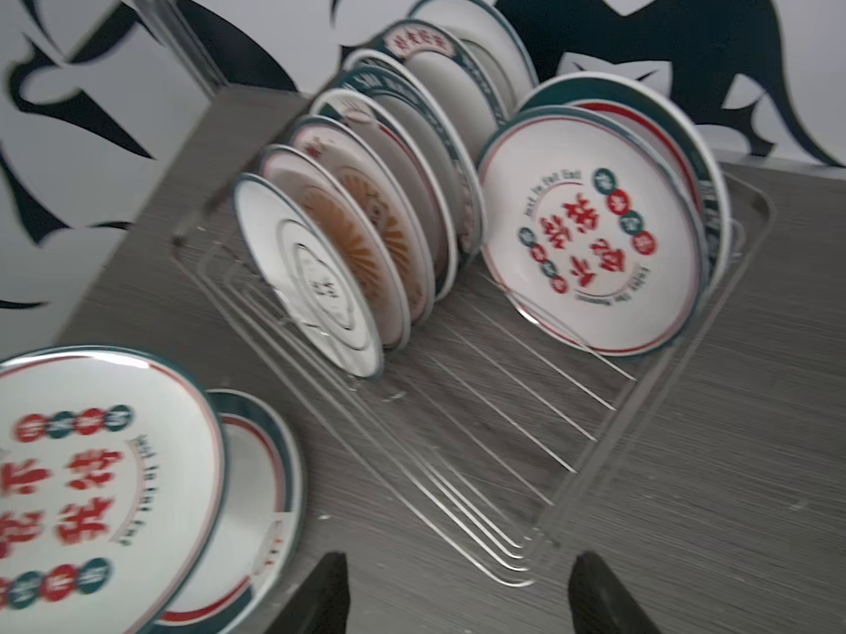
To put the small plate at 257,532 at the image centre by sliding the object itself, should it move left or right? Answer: right
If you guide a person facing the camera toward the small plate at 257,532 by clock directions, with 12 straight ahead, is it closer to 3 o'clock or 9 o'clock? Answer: 3 o'clock
